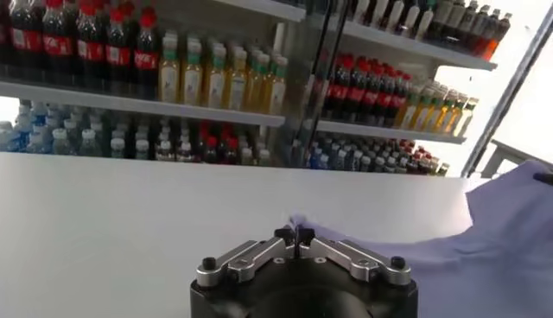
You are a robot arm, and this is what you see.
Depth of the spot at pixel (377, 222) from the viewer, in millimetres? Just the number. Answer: 431
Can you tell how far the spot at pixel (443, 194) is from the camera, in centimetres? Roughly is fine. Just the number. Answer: 58
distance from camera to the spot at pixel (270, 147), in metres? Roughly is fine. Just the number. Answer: 1.18
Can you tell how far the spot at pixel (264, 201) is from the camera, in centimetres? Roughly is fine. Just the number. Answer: 41
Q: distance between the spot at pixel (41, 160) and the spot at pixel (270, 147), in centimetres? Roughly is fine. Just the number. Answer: 86
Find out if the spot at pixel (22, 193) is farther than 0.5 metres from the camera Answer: no
